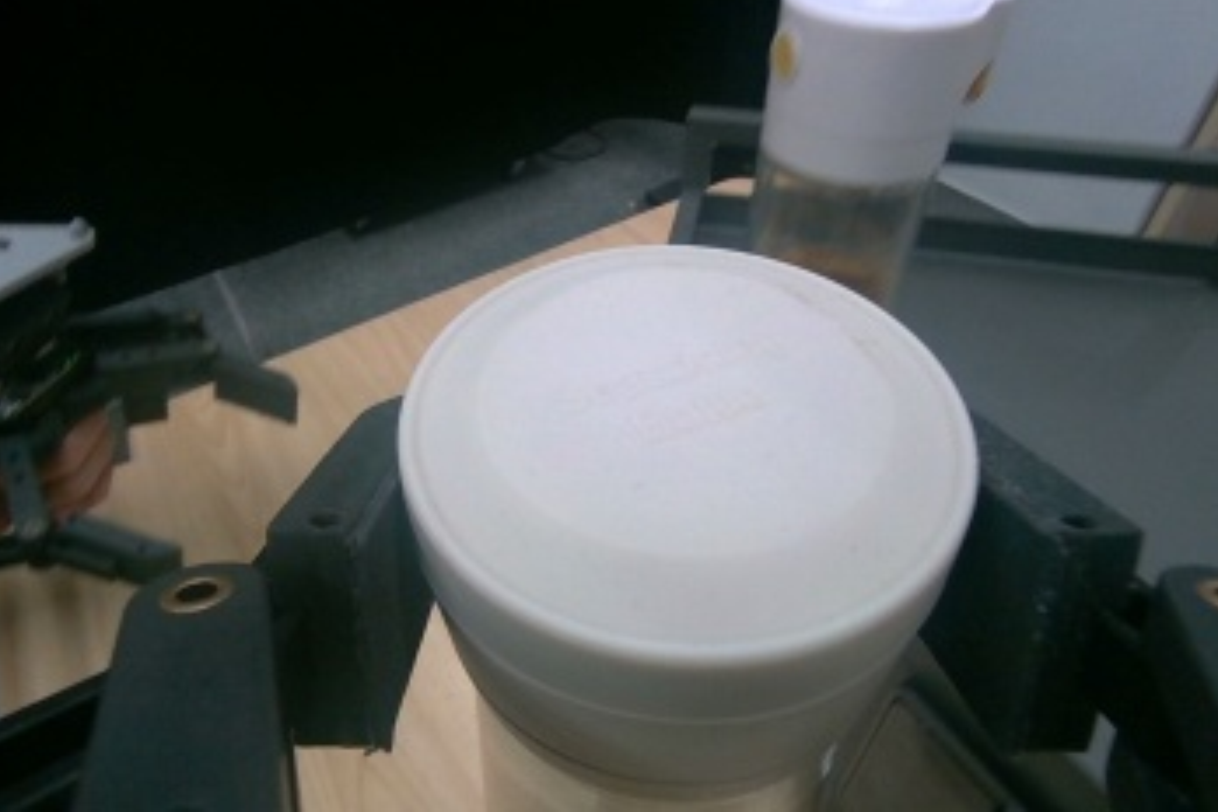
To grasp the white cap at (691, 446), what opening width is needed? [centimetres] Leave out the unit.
5.3
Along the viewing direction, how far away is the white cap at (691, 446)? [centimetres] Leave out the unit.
7.1
